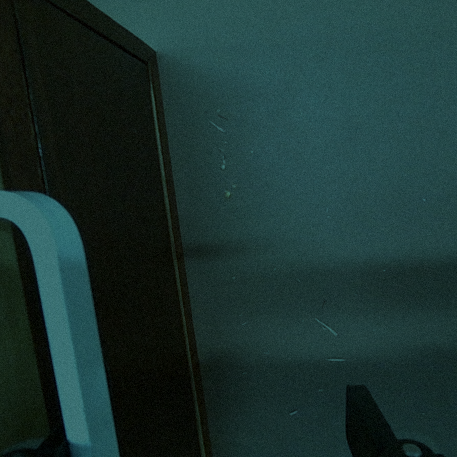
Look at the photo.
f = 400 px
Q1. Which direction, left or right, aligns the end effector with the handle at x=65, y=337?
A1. left

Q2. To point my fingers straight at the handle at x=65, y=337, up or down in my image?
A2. up

